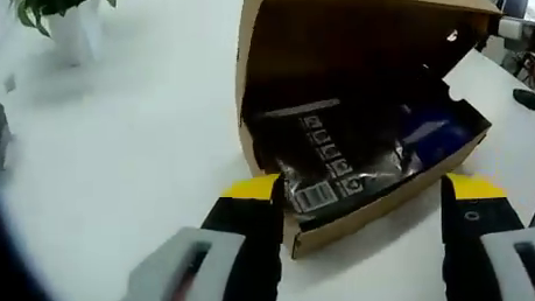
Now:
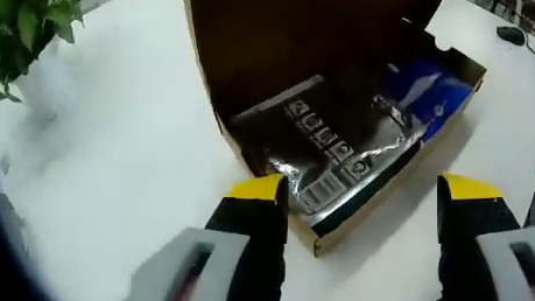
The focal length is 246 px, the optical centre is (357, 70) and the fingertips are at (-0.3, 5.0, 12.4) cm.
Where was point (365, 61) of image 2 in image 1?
[382, 95]
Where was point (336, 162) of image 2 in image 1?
[334, 175]
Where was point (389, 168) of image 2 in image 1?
[381, 191]
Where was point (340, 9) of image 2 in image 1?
[368, 43]
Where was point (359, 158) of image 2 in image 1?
[356, 176]
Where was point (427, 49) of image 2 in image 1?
[440, 97]
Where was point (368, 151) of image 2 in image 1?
[366, 173]
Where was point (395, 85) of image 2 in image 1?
[404, 123]
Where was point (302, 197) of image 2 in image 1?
[296, 198]
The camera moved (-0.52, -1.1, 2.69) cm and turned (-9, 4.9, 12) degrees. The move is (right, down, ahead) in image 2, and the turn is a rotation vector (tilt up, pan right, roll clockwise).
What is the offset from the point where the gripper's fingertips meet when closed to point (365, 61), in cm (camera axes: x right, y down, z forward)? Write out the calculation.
In image 1: (382, 95)
Lens distortion: small
Without the rotation = (382, 95) rotated by (9, -4.9, -12) degrees = (362, 53)
Parallax in y = 53 - 61 = -8 px, too small to triangulate
Depth ≈ 32.8 cm
Right of the camera = (x - centre x) × depth / focal length = (365 - 357) × 32.8 / 246 = 1.1 cm
Down from the camera = (y - centre y) × depth / focal length = (61 - 70) × 32.8 / 246 = -1.2 cm
Offset = (right, down, depth) - fingertips = (1.1, -1.2, 32.8) - (-0.3, 5.0, 12.4) = (1.4, -6.2, 20.4) cm
Between the fingers? no
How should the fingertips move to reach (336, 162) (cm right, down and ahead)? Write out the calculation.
In image 1: (334, 175)
Lens distortion: too large to triangulate
Depth ≈ 20.4 cm
Right of the camera ≈ -1.8 cm
Down from the camera ≈ 8.0 cm
Offset = (right, down, depth) - fingertips = (-1.8, 8.0, 20.4) - (-0.3, 5.0, 12.4) = (-1.5, 3.0, 8.0) cm
Between the fingers? no
